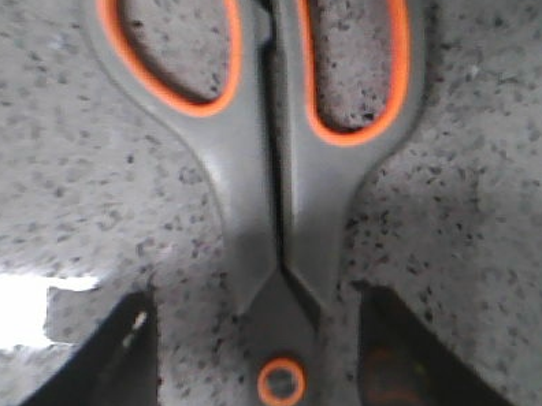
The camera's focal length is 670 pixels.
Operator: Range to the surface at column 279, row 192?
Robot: 163 mm
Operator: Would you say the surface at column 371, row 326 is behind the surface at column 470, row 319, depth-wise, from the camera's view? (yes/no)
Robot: no
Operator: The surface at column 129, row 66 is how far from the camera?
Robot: 153 mm
